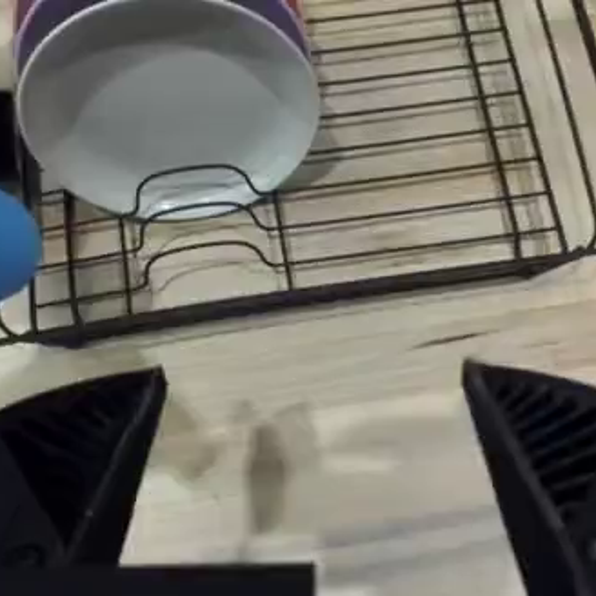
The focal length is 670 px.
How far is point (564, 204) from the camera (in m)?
0.48
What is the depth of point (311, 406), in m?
0.45
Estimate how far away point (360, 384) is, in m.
0.45
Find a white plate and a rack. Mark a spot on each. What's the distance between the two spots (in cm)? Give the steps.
White plate: at (169, 82), depth: about 39.3 cm
Rack: at (438, 197), depth: about 48.3 cm
Difference across the image: about 18.4 cm
Depth difference = 48.3 - 39.3 = 9.0 cm
Distance = sqrt(difference across the image^2 + depth difference^2) = sqrt(18.4^2 + 9.0^2) = 20.5 cm
